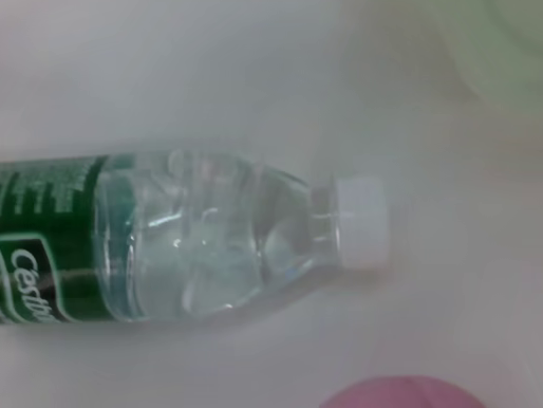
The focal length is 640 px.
[INFO] the bottle at x=179, y=253 distance from viewpoint: 21.4 cm
[INFO] the spot at pixel x=511, y=43 z-depth: 27.9 cm
[INFO] depth to the spot at pixel x=528, y=296: 23.4 cm
